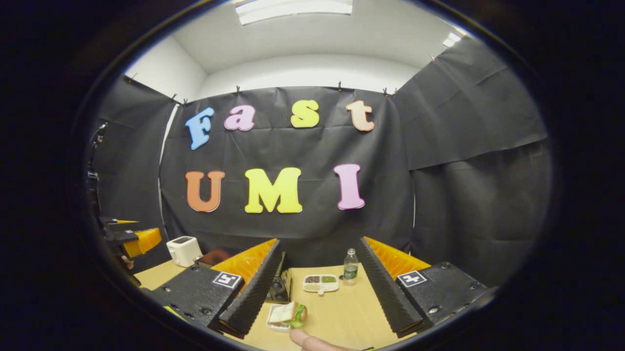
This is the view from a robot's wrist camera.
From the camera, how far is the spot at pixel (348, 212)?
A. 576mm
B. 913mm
B. 913mm
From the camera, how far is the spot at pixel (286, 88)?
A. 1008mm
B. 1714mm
A. 1008mm
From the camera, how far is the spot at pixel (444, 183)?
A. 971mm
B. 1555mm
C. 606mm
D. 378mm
C. 606mm
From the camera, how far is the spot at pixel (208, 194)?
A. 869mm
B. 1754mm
A. 869mm
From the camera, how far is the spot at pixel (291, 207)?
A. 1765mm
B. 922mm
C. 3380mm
B. 922mm
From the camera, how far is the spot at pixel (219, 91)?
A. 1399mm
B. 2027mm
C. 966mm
C. 966mm
